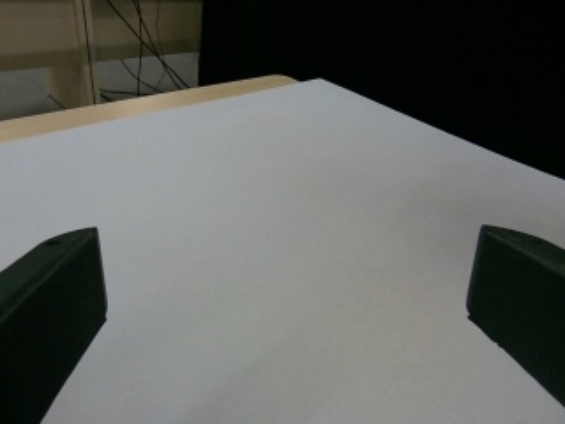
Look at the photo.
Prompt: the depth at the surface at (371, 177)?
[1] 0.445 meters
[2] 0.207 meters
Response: [1]

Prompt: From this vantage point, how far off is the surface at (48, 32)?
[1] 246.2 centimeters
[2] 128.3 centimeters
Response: [2]

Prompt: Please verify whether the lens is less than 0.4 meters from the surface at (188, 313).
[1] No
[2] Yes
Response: [2]

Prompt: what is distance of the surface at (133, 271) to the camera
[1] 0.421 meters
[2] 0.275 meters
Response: [2]

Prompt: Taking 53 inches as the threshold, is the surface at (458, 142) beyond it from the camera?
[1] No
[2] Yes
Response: [1]

